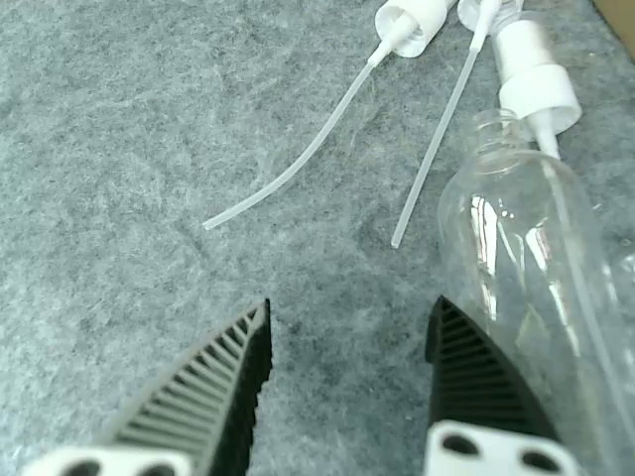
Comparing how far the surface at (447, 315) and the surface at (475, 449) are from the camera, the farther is the surface at (447, 315).
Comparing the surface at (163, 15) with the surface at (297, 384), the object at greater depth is the surface at (163, 15).
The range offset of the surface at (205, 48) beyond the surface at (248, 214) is 2.7 centimetres.
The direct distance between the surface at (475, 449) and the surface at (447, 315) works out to 4.7 centimetres.
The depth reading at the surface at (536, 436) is 8.7 centimetres.
